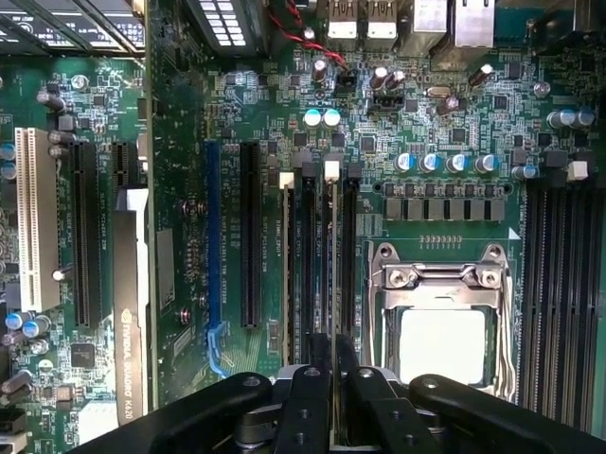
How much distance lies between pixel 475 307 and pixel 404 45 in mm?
132

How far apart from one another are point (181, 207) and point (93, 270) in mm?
77

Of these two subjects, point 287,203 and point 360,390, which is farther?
point 287,203

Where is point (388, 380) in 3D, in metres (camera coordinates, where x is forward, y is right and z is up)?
(0.108, 0.025, -0.044)

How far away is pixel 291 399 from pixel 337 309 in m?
0.099

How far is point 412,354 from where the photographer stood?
7.31 inches

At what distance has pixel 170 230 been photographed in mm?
130

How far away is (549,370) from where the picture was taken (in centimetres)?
19.2

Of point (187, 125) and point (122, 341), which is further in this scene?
point (187, 125)

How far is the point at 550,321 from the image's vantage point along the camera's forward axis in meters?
0.190

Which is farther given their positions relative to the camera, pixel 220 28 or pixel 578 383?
pixel 578 383

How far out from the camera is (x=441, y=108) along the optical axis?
0.591ft

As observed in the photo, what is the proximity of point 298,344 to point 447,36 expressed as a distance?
158 mm

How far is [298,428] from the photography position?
7.8 cm

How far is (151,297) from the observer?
0.384 ft

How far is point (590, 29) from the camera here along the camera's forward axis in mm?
161

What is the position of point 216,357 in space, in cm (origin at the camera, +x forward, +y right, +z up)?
(18.3, -4.2, -6.2)

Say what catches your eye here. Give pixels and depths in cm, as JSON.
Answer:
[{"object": "long narrow green circuit-board stick", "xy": [329, 274], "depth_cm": 18.4}]
